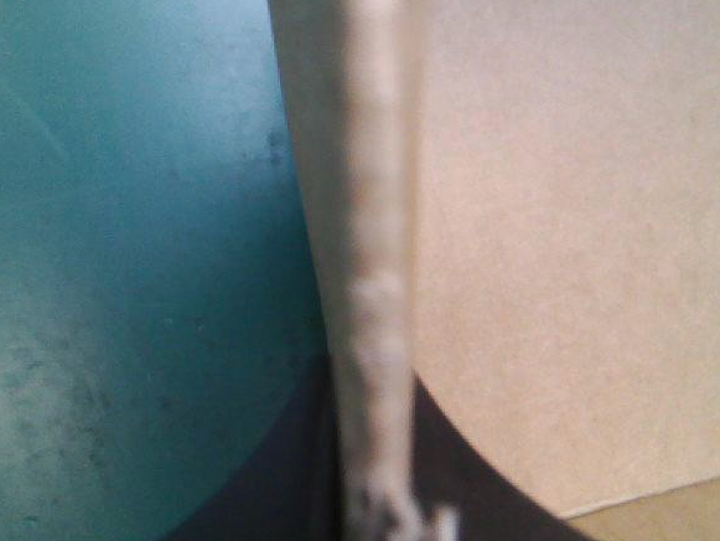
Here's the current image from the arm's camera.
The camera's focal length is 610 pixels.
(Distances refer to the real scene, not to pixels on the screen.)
line length pixel [259, 155] to pixel [223, 453] ... 0.100 m.
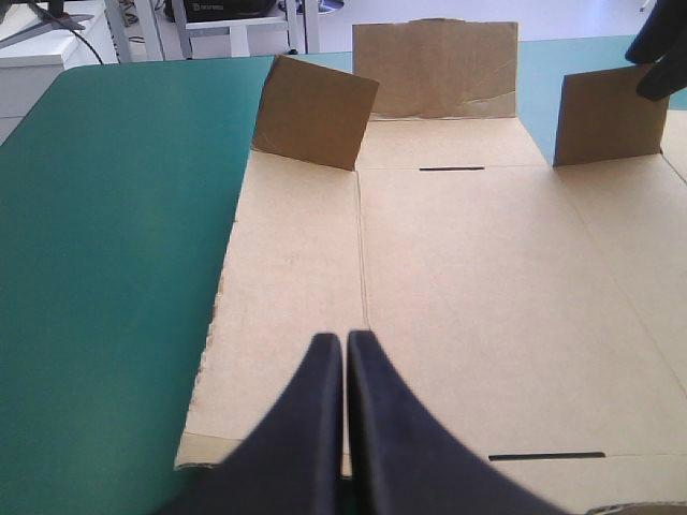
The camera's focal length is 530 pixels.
line length pixel [513, 466] to pixel [477, 32] ... 0.430 m.
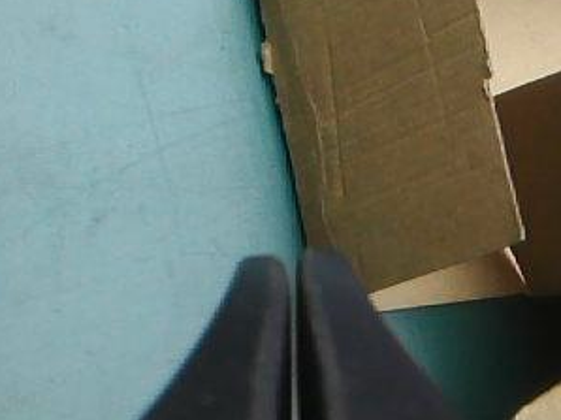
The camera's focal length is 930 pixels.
line length pixel [160, 211] to pixel [130, 407] ... 0.074 m.
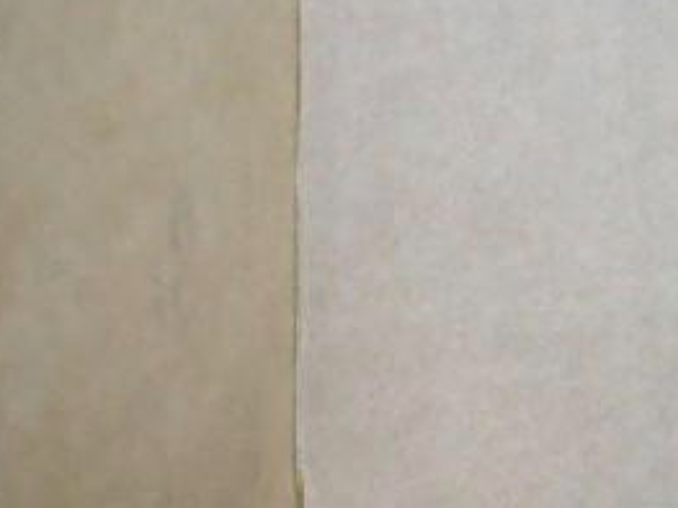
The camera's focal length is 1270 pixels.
line length pixel [485, 493] to pixel [364, 424] ... 0.026 m.
